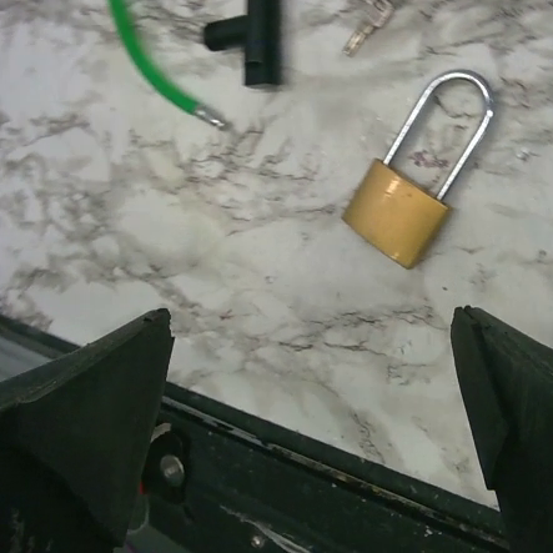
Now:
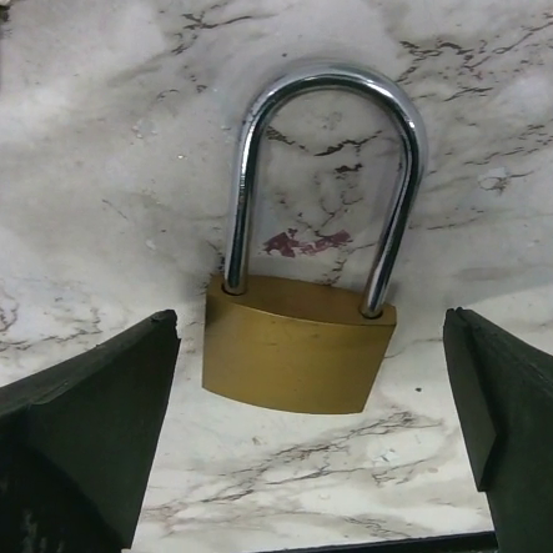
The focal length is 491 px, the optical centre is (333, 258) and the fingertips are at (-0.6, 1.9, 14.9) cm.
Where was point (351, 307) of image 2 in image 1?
[432, 195]
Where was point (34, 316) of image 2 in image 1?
[291, 161]
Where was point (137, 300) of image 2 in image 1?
[340, 167]
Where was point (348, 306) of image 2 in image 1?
[431, 195]
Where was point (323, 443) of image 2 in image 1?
[373, 316]
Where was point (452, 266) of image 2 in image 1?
[490, 199]
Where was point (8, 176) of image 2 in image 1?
[331, 89]
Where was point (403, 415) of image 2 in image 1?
[428, 309]
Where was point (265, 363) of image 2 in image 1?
[378, 205]
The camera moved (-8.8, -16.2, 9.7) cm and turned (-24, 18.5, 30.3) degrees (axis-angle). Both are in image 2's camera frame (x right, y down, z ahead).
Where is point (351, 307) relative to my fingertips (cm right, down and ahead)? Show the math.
In image 1: (432, 195)
Lens distortion: small
With the camera's turn undone = (432, 195) rotated by (24, -18.5, -30.3) degrees = (166, -38)
Parallax in y = -38 - 307 = -345 px
Pixels from centre = -38 - 258 = -296 px
Depth = (focal length × move down - pixels from centre × move ahead) / parallax = (491 × (-16.2) - (-296) × 9.7) / (-345) = (-7954.2 - (-2871.2)) / (-345) = -5083 / (-345) = 14.7 cm
Right of the camera = (x - centre x) × depth / focal length = (351 - 333) × 14.7 / 491 = 0.5 cm
Down from the camera = (y - centre y) × depth / focal length = (307 - 258) × 14.7 / 491 = 1.5 cm
Offset = (right, down, depth) - fingertips = (0.5, 1.5, 14.7) - (-0.6, 1.9, 14.9) = (1.1, -0.4, -0.2) cm
Between the fingers? yes
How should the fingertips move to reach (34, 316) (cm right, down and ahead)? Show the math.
In image 1: (291, 161)
Lens distortion: small
With the camera's turn undone = (291, 161) rotated by (24, -18.5, -30.3) degrees = (-24, -6)
Parallax in y = -6 - 316 = -322 px
Pixels from centre = -6 - 258 = -264 px
Depth = (focal length × move down - pixels from centre × move ahead) / parallax = (491 × (-16.2) - (-264) × 9.7) / (-322) = (-7954.2 - (-2560.8)) / (-322) = -5393.4 / (-322) = 16.7 cm
Right of the camera = (x - centre x) × depth / focal length = (34 - 333) × 16.7 / 491 = -10.2 cm
Down from the camera = (y - centre y) × depth / focal length = (316 - 258) × 16.7 / 491 = 2.0 cm
Offset = (right, down, depth) - fingertips = (-10.2, 2.0, 16.7) - (-0.6, 1.9, 14.9) = (-9.6, 0.1, 1.8) cm
Between the fingers? no
